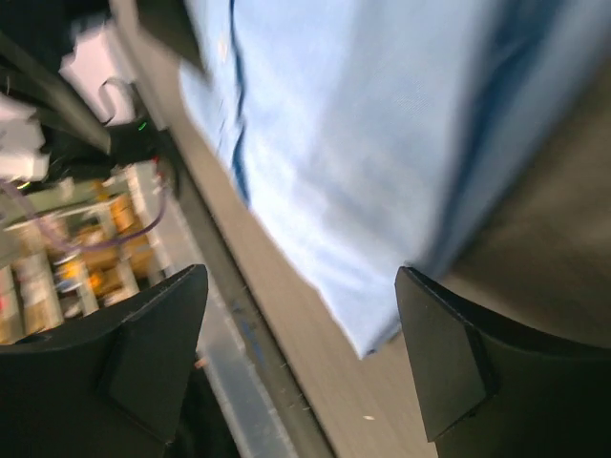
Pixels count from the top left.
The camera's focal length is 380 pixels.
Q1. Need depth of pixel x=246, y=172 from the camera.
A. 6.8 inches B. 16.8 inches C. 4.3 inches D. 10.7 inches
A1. D. 10.7 inches

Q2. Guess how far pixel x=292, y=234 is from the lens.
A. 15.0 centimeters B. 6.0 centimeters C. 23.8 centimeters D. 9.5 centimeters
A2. C. 23.8 centimeters

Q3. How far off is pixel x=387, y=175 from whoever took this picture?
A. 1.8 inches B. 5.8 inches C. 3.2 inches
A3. B. 5.8 inches

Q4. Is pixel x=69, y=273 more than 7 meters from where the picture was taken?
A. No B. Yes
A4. A. No

